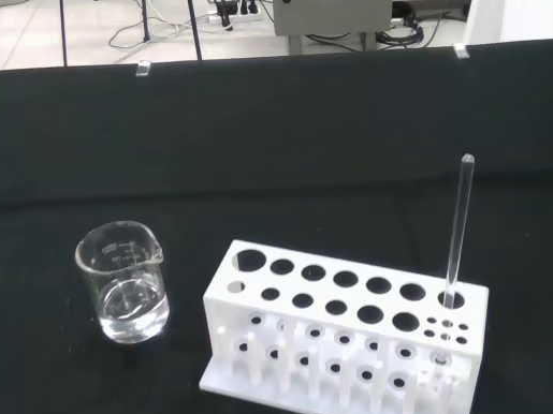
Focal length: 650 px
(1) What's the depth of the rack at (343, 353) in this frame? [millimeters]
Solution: 547
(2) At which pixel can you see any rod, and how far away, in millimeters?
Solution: (457, 230), 456 mm
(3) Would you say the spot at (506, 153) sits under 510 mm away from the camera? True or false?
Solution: False
